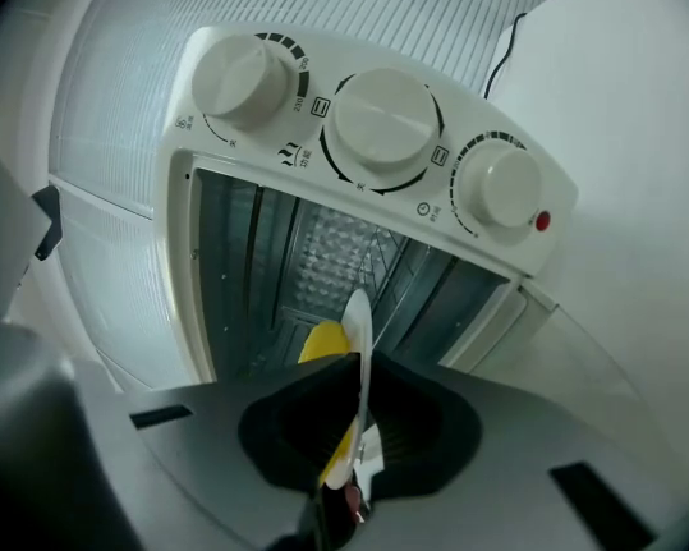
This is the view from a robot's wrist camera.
Input: Verify: the surface at 439,161 has smaller depth from the camera than the surface at 335,315. Return a boolean.
Output: true
Input: How far off is the surface at 321,253 from whoever took this picture? [inches] Leave out the unit.
Output: 14.2
Input: What's the z-distance of the surface at 188,313 from the camera? [inches] Leave out the unit.
Output: 5.1
